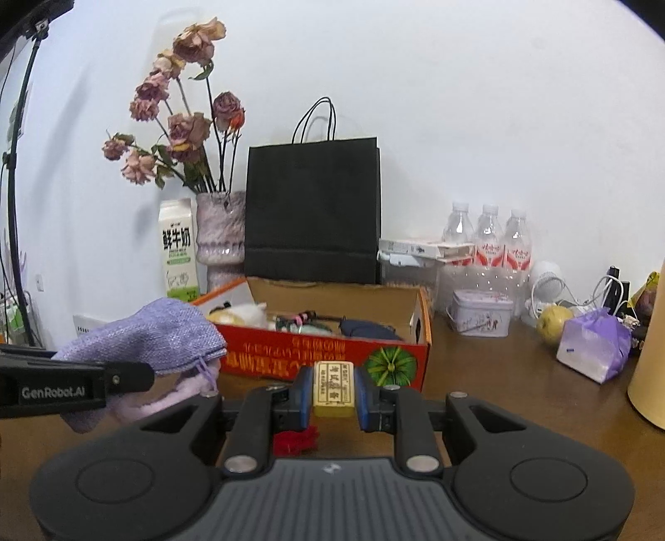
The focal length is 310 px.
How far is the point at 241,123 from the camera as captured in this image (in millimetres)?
409

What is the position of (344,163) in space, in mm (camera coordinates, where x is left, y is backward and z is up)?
(-18, -490, 232)

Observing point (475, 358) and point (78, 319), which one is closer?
point (475, 358)

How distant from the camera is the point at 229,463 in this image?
0.181 feet

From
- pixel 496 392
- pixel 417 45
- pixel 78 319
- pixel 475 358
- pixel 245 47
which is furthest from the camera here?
pixel 78 319

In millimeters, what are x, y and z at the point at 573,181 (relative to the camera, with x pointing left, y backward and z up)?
(-521, -482, 257)

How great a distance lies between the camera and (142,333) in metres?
0.17

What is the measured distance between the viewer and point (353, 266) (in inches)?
21.03

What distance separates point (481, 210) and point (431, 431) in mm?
604

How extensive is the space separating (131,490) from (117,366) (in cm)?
12.3

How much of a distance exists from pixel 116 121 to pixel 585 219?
1.33 m

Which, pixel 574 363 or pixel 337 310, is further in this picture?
pixel 337 310

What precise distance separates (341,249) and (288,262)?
103 mm

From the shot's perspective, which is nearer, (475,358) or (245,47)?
(475,358)

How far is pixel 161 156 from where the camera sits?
543 mm

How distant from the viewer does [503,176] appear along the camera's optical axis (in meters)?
0.53

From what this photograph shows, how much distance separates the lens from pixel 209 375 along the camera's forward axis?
20.4cm

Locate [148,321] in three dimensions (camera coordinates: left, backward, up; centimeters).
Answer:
(12.0, -17.3, -1.4)

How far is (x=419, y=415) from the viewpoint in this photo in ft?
0.25

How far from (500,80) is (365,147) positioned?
371 millimetres

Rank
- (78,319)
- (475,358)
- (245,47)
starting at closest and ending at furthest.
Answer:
(475,358)
(245,47)
(78,319)

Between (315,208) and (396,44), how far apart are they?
42.9 centimetres

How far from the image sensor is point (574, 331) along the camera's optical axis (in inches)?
13.97
